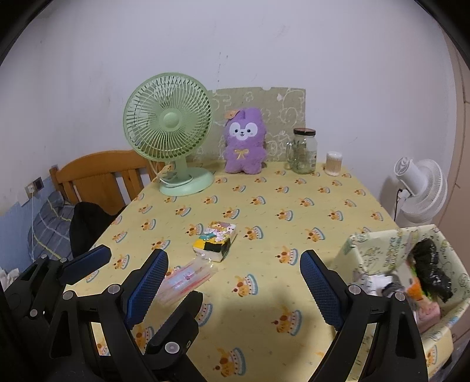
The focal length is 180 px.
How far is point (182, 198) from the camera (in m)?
0.469
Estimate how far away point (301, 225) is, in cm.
33.9
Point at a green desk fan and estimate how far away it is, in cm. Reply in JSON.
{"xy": [167, 113], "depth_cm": 33.6}
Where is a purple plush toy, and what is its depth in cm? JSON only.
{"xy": [243, 132], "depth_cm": 53.0}
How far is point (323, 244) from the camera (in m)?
0.287
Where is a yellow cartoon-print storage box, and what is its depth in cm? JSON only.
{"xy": [369, 252], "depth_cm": 17.0}
